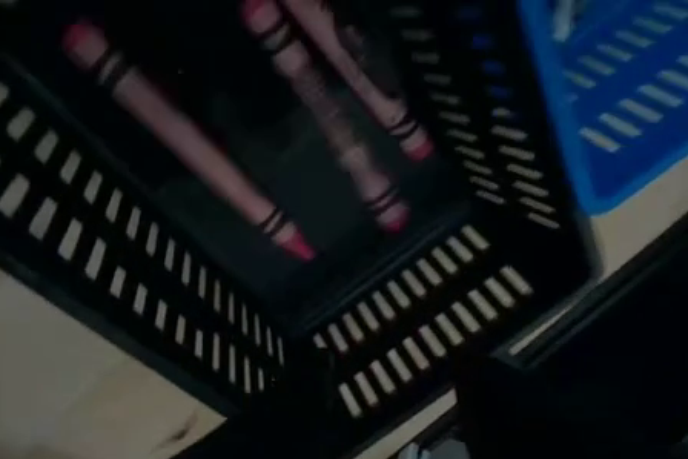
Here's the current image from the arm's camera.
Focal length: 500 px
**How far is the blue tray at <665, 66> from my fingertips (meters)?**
0.124

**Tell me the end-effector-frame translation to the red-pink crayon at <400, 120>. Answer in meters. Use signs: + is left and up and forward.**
-0.004, 0.049, 0.069

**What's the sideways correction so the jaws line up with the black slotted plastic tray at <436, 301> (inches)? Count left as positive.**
-0.7

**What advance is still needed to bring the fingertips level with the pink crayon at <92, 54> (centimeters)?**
3.6

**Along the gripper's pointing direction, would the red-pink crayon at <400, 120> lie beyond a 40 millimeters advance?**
yes

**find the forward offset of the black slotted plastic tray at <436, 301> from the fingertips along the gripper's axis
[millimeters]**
65

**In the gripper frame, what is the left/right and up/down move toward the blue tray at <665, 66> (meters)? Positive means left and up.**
-0.083, 0.065

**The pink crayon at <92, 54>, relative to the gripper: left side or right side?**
left

